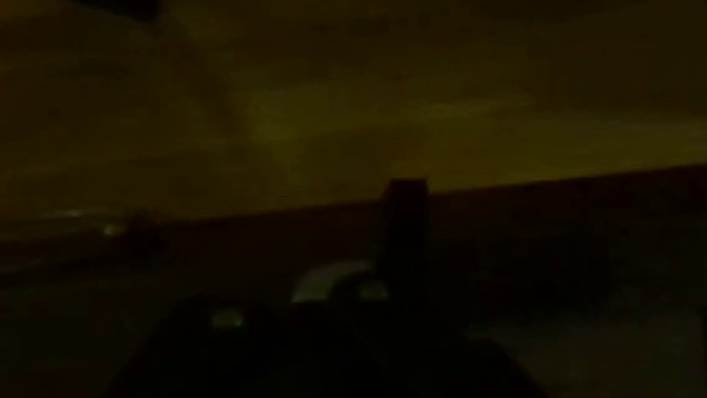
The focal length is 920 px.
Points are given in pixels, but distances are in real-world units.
Distance (the spot at pixel x=9, y=75, the spot at pixel x=356, y=155)	38.4 centimeters
measured distance the spot at pixel x=631, y=124 to the spot at pixel x=512, y=0	17.9 centimeters
the spot at pixel x=414, y=152 / the spot at pixel x=468, y=59 distance	11.3 centimeters
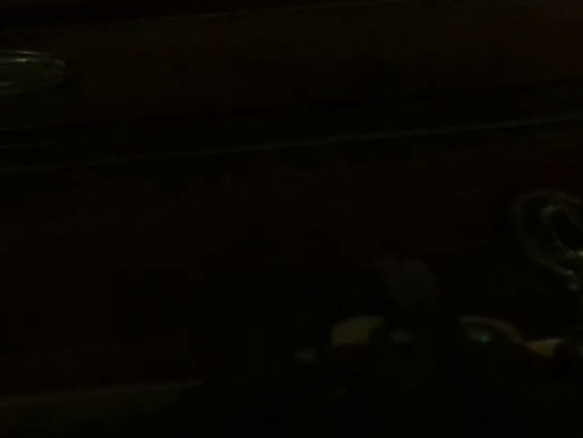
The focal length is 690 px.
Distance (the spot at pixel x=62, y=56, the spot at pixel x=389, y=132)	24.5 centimeters
measured distance the spot at pixel x=573, y=108 to the spot at pixel x=348, y=83	13.2 centimeters
the spot at pixel x=509, y=140 / the spot at pixel x=548, y=107 distance	4.6 centimeters
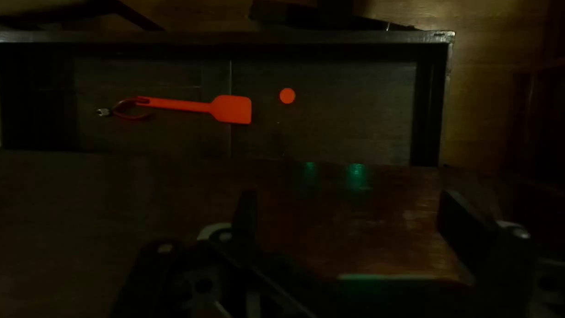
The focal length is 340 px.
Distance (the spot at pixel x=412, y=122, the spot at pixel x=238, y=78)	36.6 centimeters
measured distance the spot at pixel x=203, y=78 to the spot at pixel x=89, y=118	28.4 centimeters
the spot at pixel x=493, y=99 / the spot at pixel x=441, y=38 distance	87.3 centimeters
